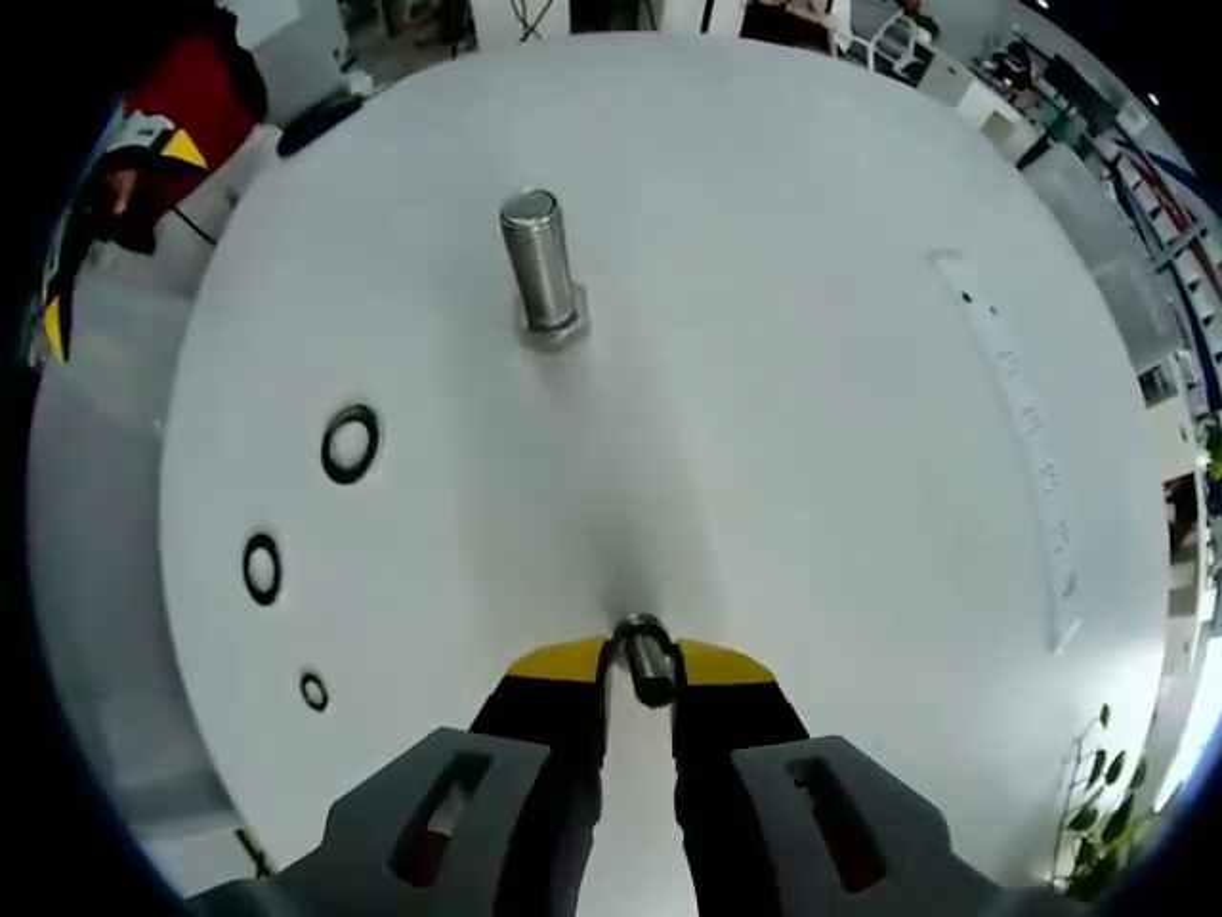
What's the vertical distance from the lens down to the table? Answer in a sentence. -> The camera is at 14.5 centimeters.
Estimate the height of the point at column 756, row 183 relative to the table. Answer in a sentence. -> It's 0.0 centimeters up.
